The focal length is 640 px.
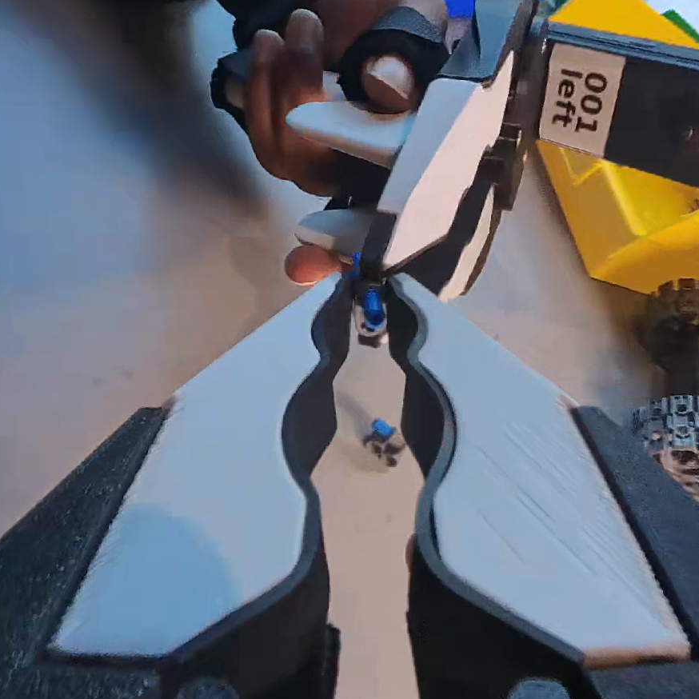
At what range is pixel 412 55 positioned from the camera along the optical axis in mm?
189

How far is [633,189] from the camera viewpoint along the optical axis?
565mm

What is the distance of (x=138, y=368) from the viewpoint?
0.729 ft

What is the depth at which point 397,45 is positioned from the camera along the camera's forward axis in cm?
19.0

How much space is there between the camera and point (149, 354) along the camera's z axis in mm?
227

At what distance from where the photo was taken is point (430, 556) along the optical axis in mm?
73

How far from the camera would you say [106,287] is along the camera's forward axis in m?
0.230

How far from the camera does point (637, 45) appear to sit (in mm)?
234
